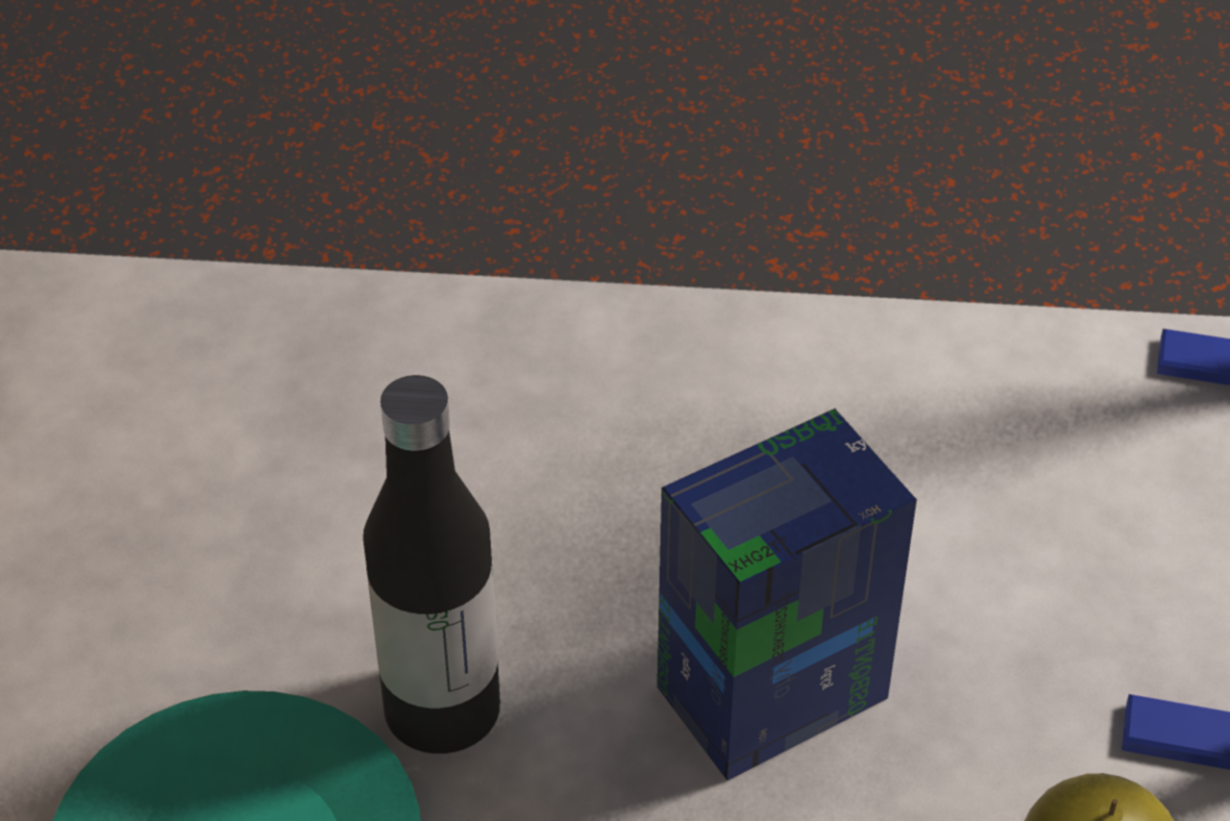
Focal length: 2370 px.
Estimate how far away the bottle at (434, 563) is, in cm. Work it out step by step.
Real size ≈ 5.9 cm
Endpoints: (366, 571), (491, 557)
Apparent size = √((491 − 366)² + (571 − 557)²) = 126 px
Depth = focal length × real size / apparent size = 2370 × 5.9 / 126 = 111.0 cm
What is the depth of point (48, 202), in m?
2.379
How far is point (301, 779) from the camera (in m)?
1.179
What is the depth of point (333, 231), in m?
2.351
